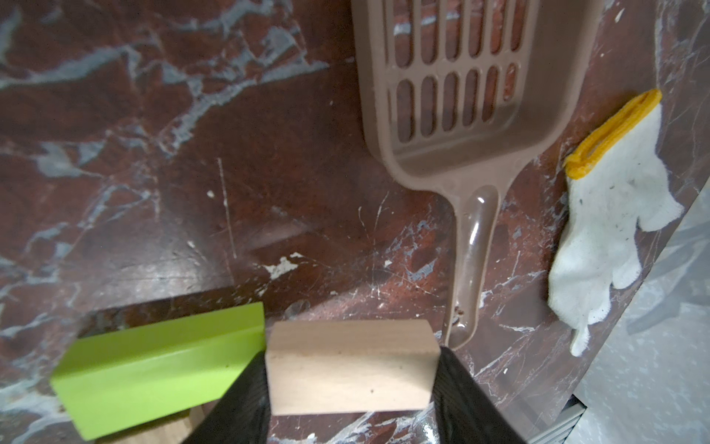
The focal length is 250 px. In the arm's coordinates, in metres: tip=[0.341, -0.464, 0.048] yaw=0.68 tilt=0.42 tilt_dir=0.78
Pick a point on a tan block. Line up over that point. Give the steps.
Tan block: at (351, 365)
Where the gripper would land: (353, 361)
Offset right in the picture ≈ -0.004 m
Offset up in the picture ≈ 0.010 m
Picture right, in the arm's axes = (cos(yaw), sin(yaw)) = (cos(0.68), sin(0.68)) = (0.778, 0.629)
Picture up, in the arm's axes = (-sin(yaw), cos(yaw)) = (-0.629, 0.778)
Move = offset right × picture right + offset up × picture up = -0.004 × (0.778, 0.629) + 0.010 × (-0.629, 0.778) = (-0.009, 0.005) m
Goal = tip + move = (0.341, -0.464) + (-0.009, 0.005) = (0.332, -0.459) m
Distance to move = √((-0.009)² + 0.005²) = 0.010 m
Already lined up (within 0.02 m)? 0.010 < 0.02, so yes
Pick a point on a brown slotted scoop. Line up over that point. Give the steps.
Brown slotted scoop: at (460, 96)
Where the gripper would land: (353, 361)
Offset right in the picture ≈ 0.060 m
Offset up in the picture ≈ 0.087 m
Picture right, in the arm's axes = (cos(yaw), sin(yaw)) = (cos(0.68), sin(0.68)) = (0.778, 0.629)
Picture up, in the arm's axes = (-sin(yaw), cos(yaw)) = (-0.629, 0.778)
Move = offset right × picture right + offset up × picture up = 0.060 × (0.778, 0.629) + 0.087 × (-0.629, 0.778) = (-0.008, 0.105) m
Goal = tip + move = (0.341, -0.464) + (-0.008, 0.105) = (0.333, -0.359) m
Distance to move = √((-0.008)² + 0.105²) = 0.105 m
Already lined up (within 0.02 m)? 0.105 ≥ 0.02, so no
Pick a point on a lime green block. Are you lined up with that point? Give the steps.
Lime green block: at (154, 365)
Where the gripper would land: (353, 361)
Offset right in the picture ≈ -0.065 m
Offset up in the picture ≈ 0.010 m
Picture right, in the arm's axes = (cos(yaw), sin(yaw)) = (cos(0.68), sin(0.68)) = (0.778, 0.629)
Picture up, in the arm's axes = (-sin(yaw), cos(yaw)) = (-0.629, 0.778)
Move = offset right × picture right + offset up × picture up = -0.065 × (0.778, 0.629) + 0.010 × (-0.629, 0.778) = (-0.057, -0.033) m
Goal = tip + move = (0.341, -0.464) + (-0.057, -0.033) = (0.284, -0.497) m
Distance to move = √((-0.057)² + (-0.033)²) = 0.066 m
Lined up (within 0.02 m)? 0.066 ≥ 0.02, so no
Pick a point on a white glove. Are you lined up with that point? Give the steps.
White glove: at (615, 215)
Where the gripper would land: (353, 361)
Offset right in the picture ≈ 0.204 m
Offset up in the picture ≈ 0.017 m
Picture right, in the arm's axes = (cos(yaw), sin(yaw)) = (cos(0.68), sin(0.68)) = (0.778, 0.629)
Picture up, in the arm's axes = (-sin(yaw), cos(yaw)) = (-0.629, 0.778)
Move = offset right × picture right + offset up × picture up = 0.204 × (0.778, 0.629) + 0.017 × (-0.629, 0.778) = (0.148, 0.142) m
Goal = tip + move = (0.341, -0.464) + (0.148, 0.142) = (0.489, -0.322) m
Distance to move = √(0.148² + 0.142²) = 0.205 m
Lined up (within 0.02 m)? 0.205 ≥ 0.02, so no
